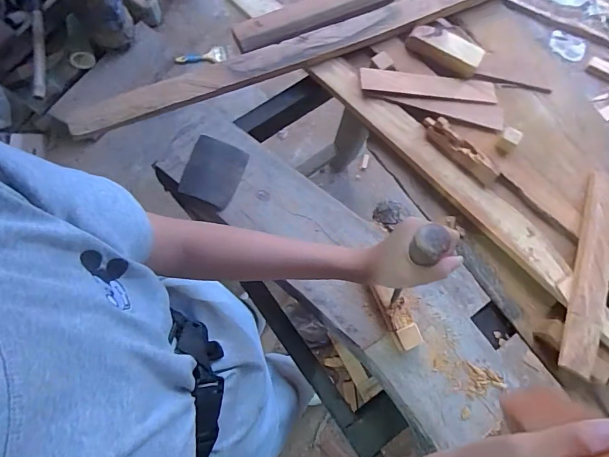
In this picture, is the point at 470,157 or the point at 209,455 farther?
the point at 470,157

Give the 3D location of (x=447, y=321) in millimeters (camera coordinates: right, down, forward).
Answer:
(212, 139, 601)

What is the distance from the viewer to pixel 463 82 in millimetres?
749

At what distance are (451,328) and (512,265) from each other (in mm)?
193

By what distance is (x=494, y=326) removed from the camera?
684 millimetres

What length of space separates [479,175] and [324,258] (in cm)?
40.5

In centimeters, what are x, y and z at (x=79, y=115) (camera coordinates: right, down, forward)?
(-35.6, -17.8, 63.8)

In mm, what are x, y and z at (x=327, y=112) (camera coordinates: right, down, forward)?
(83, -426, 1479)

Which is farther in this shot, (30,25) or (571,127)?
(30,25)

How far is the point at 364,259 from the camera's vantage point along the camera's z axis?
409mm

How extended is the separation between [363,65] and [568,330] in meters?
0.557

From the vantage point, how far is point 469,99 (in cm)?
73.7

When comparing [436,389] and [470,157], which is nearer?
[436,389]

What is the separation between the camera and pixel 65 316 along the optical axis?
0.243m

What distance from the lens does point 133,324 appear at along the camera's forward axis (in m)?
0.302

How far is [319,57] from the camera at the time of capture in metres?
0.725

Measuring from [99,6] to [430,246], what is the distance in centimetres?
128.2

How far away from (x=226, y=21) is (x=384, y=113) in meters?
1.023

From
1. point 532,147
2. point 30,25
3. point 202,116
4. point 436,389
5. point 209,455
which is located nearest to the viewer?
point 209,455

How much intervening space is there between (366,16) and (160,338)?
26.74 inches

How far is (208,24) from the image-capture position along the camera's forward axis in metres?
1.457

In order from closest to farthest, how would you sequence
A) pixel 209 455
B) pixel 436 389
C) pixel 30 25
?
pixel 209 455, pixel 436 389, pixel 30 25

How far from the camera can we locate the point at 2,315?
0.689 ft
